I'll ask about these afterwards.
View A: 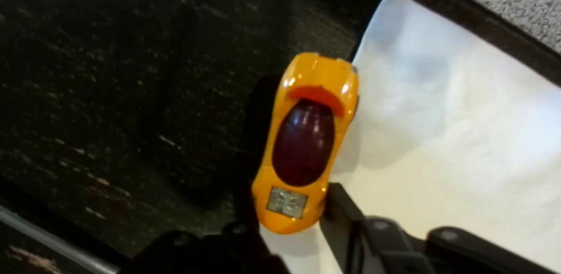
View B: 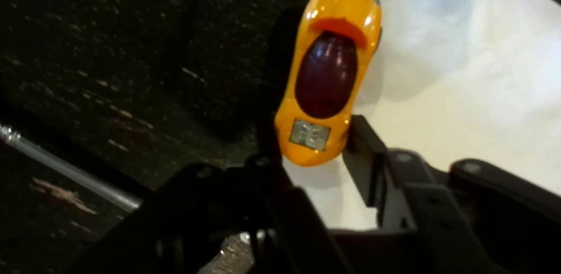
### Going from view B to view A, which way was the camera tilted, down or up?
Up.

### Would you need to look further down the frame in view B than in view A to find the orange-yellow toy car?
No.

